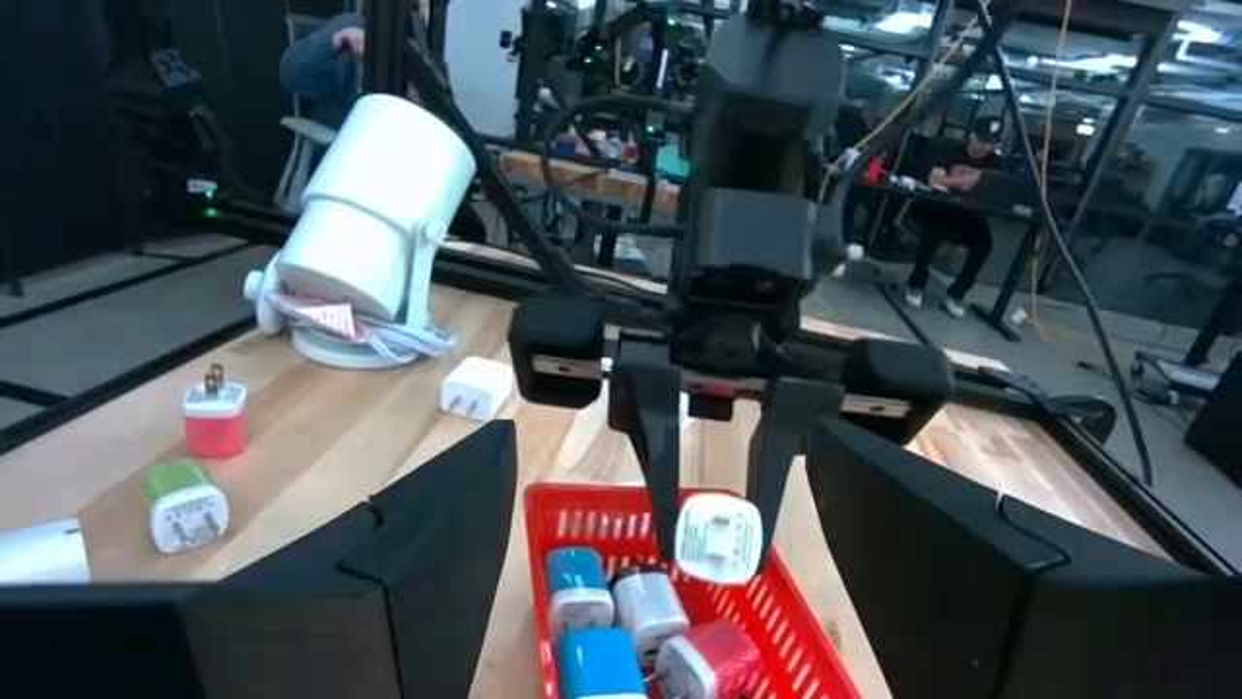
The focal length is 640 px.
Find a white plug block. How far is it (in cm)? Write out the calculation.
Pixel: (476, 389)
Endpoints: (442, 381), (509, 395)
Apparent span = sqrt((509 - 442)**2 + (395 - 381)**2) = 68 px
True span ~ 4.8 cm
Distance = focal length * true span / apparent span = 640 * 4.8 / 68 = 45.2 cm
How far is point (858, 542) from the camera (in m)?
0.09
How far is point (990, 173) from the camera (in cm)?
356.0
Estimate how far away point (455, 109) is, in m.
0.62
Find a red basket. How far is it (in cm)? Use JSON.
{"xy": [579, 515], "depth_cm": 31.4}
